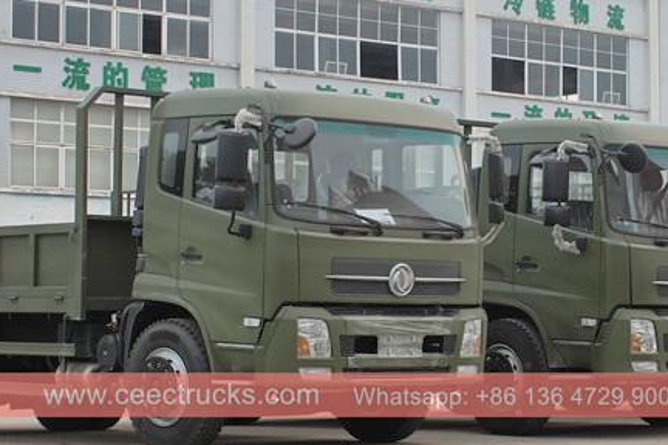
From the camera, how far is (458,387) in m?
13.9

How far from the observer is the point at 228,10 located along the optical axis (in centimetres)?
4275

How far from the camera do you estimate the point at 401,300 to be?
13.5 metres

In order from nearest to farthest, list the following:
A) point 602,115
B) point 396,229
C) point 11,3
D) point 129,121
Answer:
point 396,229 → point 129,121 → point 11,3 → point 602,115

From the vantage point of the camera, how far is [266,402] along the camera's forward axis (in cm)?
1327

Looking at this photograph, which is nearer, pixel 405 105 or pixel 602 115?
pixel 405 105

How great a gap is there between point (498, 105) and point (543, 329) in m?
31.8

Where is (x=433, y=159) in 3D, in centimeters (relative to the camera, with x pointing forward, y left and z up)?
(1414, -78, 49)

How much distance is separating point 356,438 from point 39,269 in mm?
3107

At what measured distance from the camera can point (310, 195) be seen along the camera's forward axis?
44.2 feet

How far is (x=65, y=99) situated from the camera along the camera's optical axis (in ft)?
133

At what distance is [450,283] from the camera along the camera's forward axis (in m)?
13.8

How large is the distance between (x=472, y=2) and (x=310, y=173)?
3392 cm

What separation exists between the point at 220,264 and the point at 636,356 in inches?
155

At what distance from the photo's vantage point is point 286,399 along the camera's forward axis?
1320 cm

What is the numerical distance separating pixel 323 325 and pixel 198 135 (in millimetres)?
1870

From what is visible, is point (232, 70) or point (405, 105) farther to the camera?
point (232, 70)

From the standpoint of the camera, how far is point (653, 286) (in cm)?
1544

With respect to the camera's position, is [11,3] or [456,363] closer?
[456,363]

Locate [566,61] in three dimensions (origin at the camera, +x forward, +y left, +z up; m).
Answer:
(49.25, -6.41, 4.47)

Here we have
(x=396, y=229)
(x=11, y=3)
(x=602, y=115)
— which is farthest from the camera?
(x=602, y=115)

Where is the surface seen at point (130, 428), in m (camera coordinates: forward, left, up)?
(18.39, 2.04, -2.08)

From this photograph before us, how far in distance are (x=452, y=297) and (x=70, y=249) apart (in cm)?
312
